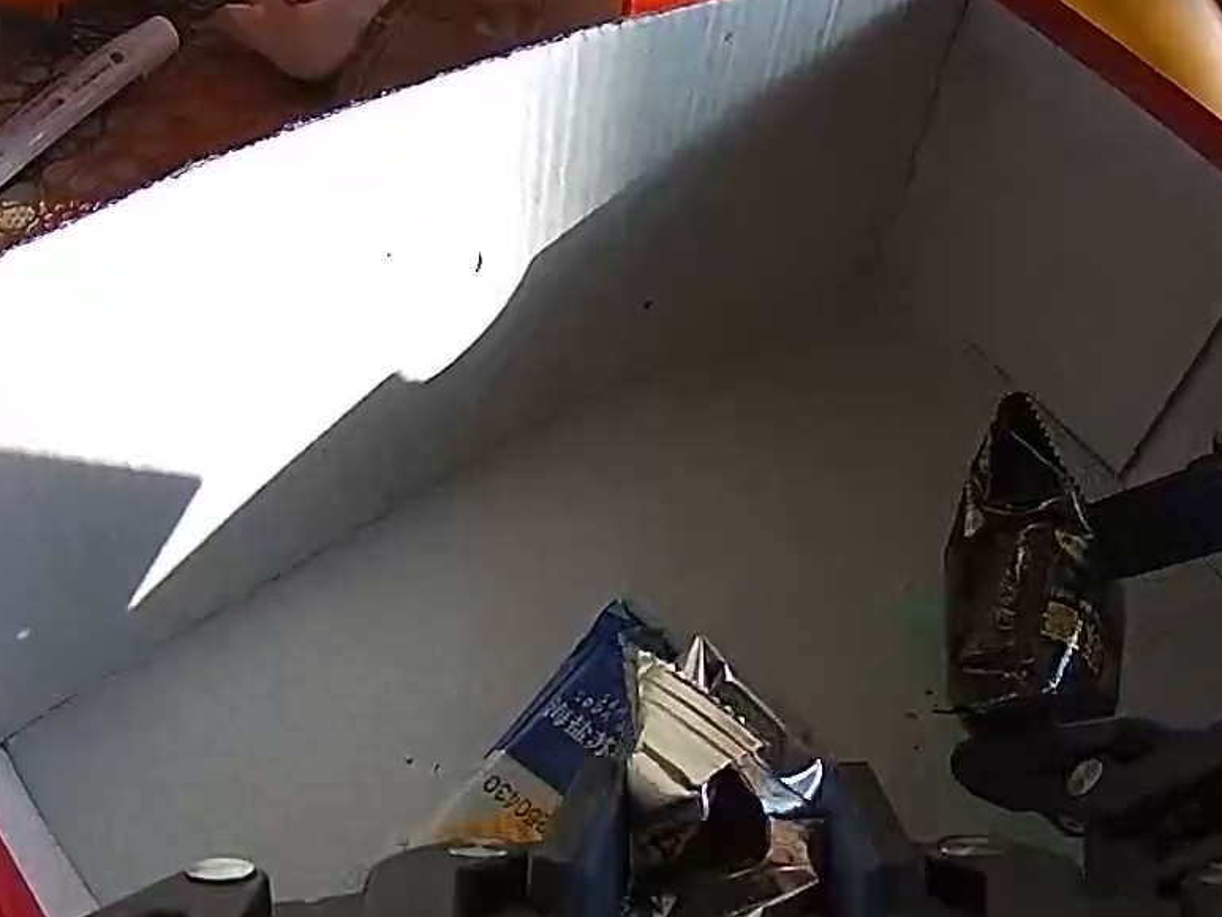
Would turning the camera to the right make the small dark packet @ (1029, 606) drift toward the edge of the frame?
no
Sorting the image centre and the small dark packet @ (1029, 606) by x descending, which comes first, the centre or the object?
the object
